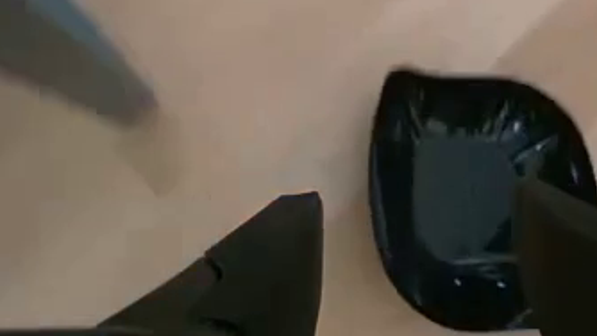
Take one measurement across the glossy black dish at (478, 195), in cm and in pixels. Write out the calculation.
Actual size ≈ 8.9 cm
Edge pixels: (468, 329), (493, 78)
Size in the image = √((493 - 468)² + (329 - 78)²) = 252 px
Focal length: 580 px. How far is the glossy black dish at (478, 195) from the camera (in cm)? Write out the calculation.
Depth = focal length × actual size / size in the image = 580 × 8.9 / 252 = 20.5 cm
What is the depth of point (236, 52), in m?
0.225
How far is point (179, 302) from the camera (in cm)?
6.3
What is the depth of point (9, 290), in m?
0.196
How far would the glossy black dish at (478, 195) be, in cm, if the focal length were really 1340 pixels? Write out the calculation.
Depth = focal length × actual size / size in the image = 1340 × 8.9 / 252 = 47.3 cm
